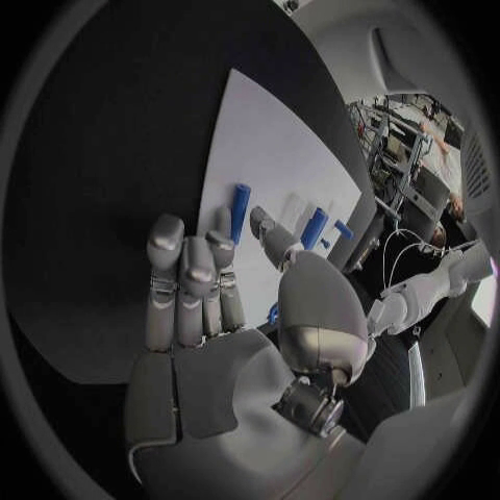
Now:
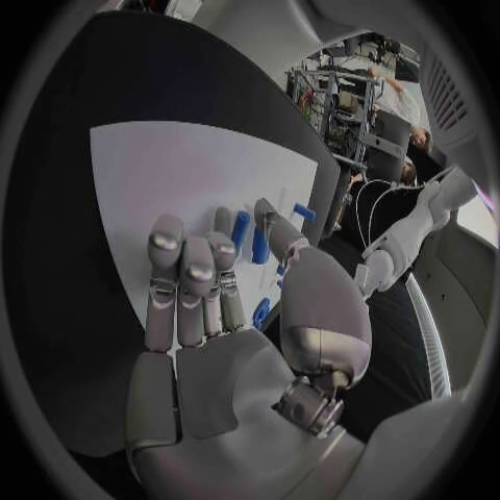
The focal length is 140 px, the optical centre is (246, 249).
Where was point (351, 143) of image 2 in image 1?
[390, 189]
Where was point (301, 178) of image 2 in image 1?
[346, 199]
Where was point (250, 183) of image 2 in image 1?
[313, 181]
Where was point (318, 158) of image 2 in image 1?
[362, 188]
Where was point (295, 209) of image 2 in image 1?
[335, 224]
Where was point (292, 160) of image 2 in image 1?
[344, 179]
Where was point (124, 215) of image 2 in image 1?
[224, 147]
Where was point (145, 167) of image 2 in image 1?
[253, 121]
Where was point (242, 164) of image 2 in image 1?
[312, 161]
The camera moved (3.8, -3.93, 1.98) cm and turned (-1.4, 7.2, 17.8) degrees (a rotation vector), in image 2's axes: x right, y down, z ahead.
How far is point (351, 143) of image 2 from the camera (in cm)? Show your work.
In image 1: (390, 189)
Lens distortion: too large to triangulate
Depth by eye ~ 113.9 cm
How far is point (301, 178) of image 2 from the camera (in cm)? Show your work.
In image 1: (346, 199)
Lens distortion: too large to triangulate
Depth by eye ~ 25.8 cm
